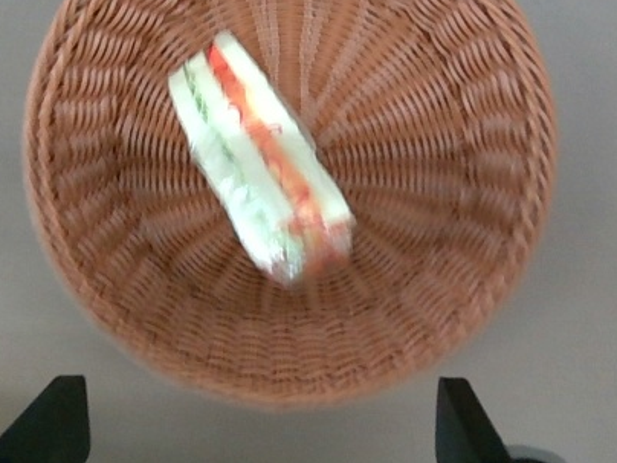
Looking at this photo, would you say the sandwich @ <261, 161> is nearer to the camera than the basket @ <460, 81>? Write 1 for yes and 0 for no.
1
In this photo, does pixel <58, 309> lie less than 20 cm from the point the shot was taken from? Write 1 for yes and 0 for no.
0
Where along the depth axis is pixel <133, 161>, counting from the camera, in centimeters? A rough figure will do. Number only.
37
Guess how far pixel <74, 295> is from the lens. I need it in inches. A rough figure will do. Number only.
14
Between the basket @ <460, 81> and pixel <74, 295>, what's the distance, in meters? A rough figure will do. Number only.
0.26
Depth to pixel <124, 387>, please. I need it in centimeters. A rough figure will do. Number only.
43
